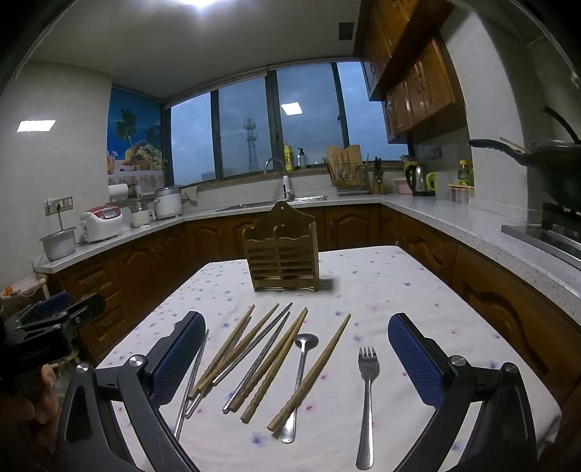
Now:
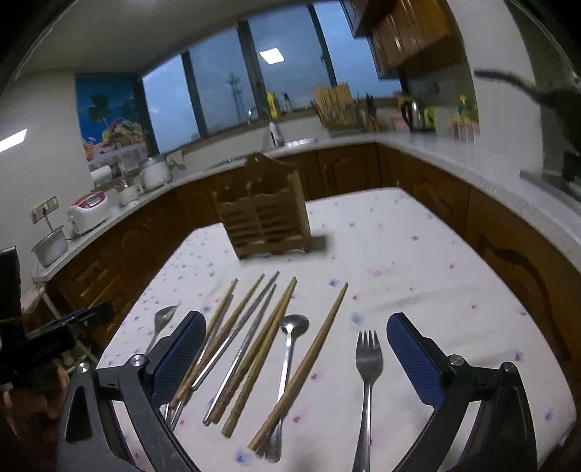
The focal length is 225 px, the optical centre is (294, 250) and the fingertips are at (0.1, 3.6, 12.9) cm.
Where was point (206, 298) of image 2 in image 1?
[225, 317]
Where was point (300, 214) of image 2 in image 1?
[314, 258]
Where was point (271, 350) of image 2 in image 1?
[286, 358]
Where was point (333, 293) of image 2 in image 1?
[338, 321]
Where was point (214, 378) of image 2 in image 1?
[234, 377]
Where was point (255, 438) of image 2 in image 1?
[274, 420]
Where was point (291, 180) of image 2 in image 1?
[311, 228]
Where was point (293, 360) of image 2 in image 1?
[305, 365]
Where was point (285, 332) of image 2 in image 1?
[299, 344]
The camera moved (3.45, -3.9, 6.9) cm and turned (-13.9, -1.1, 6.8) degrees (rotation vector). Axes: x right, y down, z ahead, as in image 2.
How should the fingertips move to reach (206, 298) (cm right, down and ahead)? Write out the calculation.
Match in image 1: (225, 317)
Lens distortion: too large to triangulate
Depth ≈ 34.3 cm
Right of the camera ≈ -14.4 cm
Down from the camera ≈ 8.0 cm
From the fingertips = (right, down, depth) - fingertips = (-14.4, 8.0, 34.3) - (0.1, 3.6, 12.9) = (-14.5, 4.4, 21.4) cm
Between the fingers? no
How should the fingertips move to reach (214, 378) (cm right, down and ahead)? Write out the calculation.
Match in image 1: (234, 377)
Lens distortion: significant, but it mostly cancels in the depth
Without the rotation = (234, 377) rotated by (13.9, 1.1, -6.8) degrees = (255, 317)
Disparity in y = 317 - 378 = -61 px
Pixels from centre = 317 - 250 = 67 px
Depth = (focal length * move down - pixels from centre * move ahead) / disparity = (225 * (-3.9) - 67 * 6.9) / (-61) = (-877.5 - 462.3) / (-61) = -1339.8 / (-61) = 22.0 cm
Right of the camera ≈ -9.4 cm
Down from the camera ≈ 15.0 cm
From the fingertips = (right, down, depth) - fingertips = (-9.4, 15.0, 22.0) - (0.1, 3.6, 12.9) = (-9.5, 11.4, 9.1) cm
Between the fingers? no
